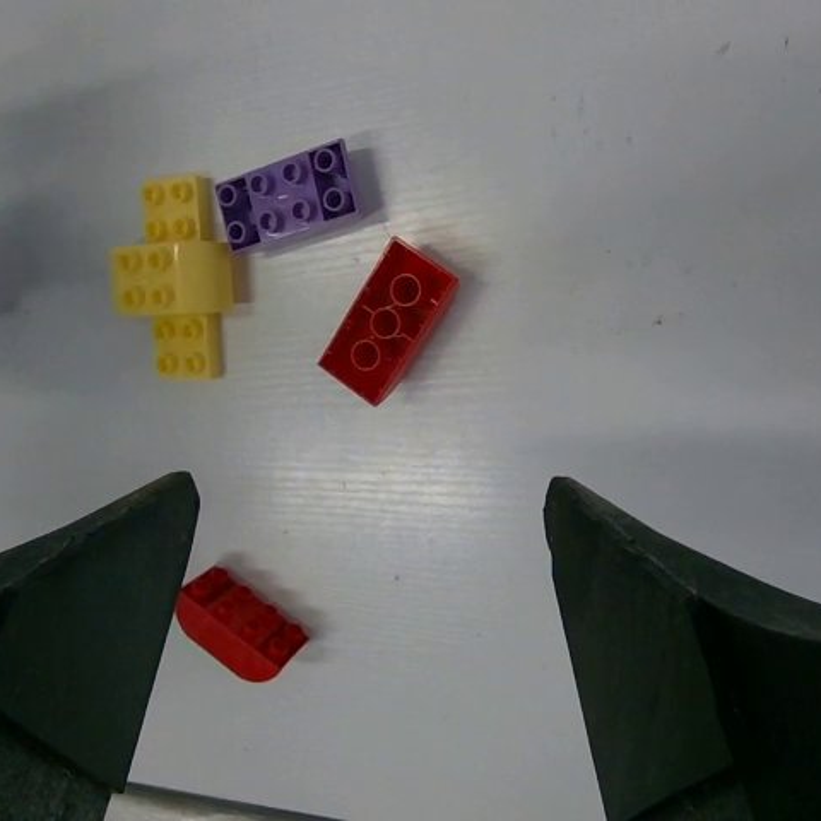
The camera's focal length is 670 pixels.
Scanning the photo from right to left, which object comes up first: the red lego near [395, 315] or the yellow lego near [185, 341]?
=> the red lego
Numbering the items starting from the image's left edge, which gets number 1, the red lego near [395, 315] or the yellow lego near [185, 341]?
=> the yellow lego
Which thirds line could the yellow brick near [159, 277] reach without crossing the centre of the frame: right or left?
=> left
Suppose a camera move to centre the yellow brick near [159, 277] is too small. Which side of centre will the yellow brick near [159, 277] still be on, right or left?
=> left
Suppose the image is mirrored top-to-bottom; is the yellow lego near [185, 341] then positioned higher in it than the purple lego near [303, 192]?
=> yes
